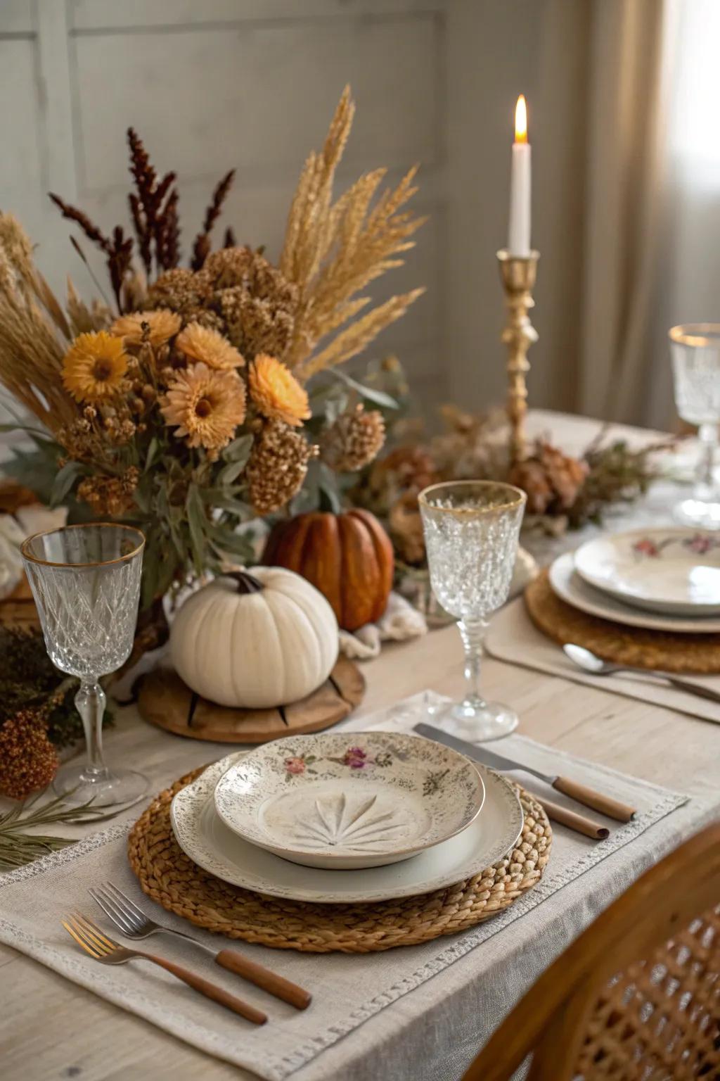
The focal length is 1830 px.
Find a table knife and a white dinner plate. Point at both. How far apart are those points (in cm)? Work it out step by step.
Table knife: pixel (552, 780), depth: about 150.4 cm
White dinner plate: pixel (342, 884), depth: about 134.1 cm
Difference in the image plane: about 17.9 cm
Depth difference = 150.4 - 134.1 = 16.3 cm
Distance = sqrt(difference in the image plane^2 + depth difference^2) = sqrt(17.9^2 + 16.3^2) = 24.2 cm
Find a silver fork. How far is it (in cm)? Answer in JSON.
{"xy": [225, 958], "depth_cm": 127.0}
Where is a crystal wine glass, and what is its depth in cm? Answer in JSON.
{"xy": [90, 635], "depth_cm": 147.8}
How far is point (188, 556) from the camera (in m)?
1.693
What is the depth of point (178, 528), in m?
1.663
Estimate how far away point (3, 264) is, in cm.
161.2
